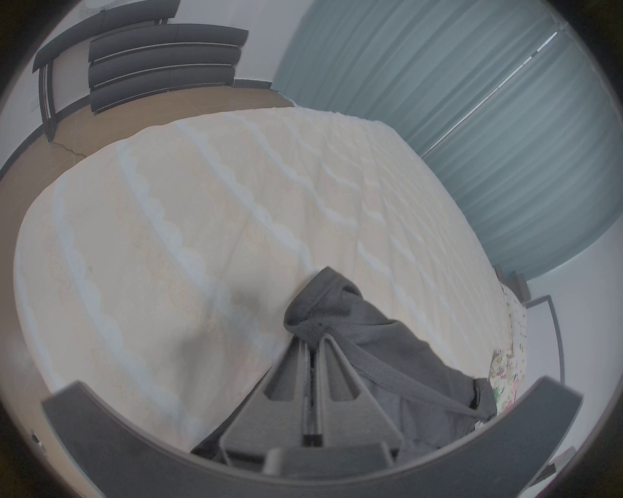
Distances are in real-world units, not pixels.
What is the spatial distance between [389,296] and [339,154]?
0.26m

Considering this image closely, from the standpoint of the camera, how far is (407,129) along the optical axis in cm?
104.8

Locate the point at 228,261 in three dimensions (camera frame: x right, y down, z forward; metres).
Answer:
(-0.064, 0.010, 0.123)

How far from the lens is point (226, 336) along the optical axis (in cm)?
9.9

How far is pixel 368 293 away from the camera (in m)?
0.17

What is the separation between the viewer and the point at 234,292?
0.377 ft

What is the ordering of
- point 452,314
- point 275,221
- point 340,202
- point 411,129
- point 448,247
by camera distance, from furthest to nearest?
point 411,129, point 448,247, point 452,314, point 340,202, point 275,221

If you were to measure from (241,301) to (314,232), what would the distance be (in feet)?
0.33

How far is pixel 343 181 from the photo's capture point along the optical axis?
0.25m

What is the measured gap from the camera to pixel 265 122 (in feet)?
0.72

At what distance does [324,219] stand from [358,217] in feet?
0.20

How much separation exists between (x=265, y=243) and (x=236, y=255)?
27mm

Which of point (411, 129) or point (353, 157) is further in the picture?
point (411, 129)

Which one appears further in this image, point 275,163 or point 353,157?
point 353,157

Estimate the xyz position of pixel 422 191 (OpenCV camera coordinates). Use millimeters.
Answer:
(368, -191, 479)

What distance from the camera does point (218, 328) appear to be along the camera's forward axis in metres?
0.10

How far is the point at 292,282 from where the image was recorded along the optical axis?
141mm

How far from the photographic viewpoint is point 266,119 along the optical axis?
225mm

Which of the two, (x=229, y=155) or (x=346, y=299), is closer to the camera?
(x=346, y=299)

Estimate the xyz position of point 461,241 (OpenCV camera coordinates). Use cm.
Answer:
(58.5, -3.2, 51.9)

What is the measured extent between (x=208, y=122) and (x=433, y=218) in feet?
1.77

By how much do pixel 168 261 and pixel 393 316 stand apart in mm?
225

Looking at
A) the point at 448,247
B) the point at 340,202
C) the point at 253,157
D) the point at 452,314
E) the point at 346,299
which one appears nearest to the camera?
the point at 346,299
